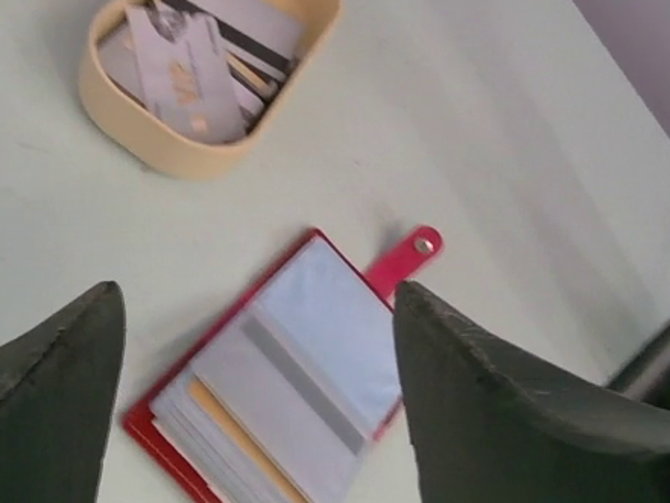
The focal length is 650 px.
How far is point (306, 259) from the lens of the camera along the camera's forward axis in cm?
36.3

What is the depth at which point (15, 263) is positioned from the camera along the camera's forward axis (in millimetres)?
287

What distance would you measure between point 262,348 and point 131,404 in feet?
0.221

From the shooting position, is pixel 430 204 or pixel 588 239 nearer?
pixel 430 204

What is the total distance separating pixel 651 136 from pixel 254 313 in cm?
48.3

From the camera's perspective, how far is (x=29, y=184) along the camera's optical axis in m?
0.304

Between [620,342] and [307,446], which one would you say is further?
[620,342]

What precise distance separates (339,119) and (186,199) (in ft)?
0.440

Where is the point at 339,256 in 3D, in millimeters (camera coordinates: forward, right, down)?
(380, 1, 2)

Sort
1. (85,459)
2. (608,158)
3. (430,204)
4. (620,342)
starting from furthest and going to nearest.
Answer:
(608,158)
(620,342)
(430,204)
(85,459)

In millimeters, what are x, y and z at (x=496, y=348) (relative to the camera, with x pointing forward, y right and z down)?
(107, 25, 15)

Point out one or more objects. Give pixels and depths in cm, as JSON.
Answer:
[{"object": "beige tray", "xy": [173, 151], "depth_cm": 31.9}, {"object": "card holder", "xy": [284, 408], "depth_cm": 31.4}]

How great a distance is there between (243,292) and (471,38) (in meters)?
0.330

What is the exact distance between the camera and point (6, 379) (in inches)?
3.42

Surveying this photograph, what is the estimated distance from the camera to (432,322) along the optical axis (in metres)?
0.120

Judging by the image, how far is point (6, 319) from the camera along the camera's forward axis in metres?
0.276

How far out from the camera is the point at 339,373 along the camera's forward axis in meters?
0.348

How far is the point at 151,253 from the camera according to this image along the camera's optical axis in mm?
326
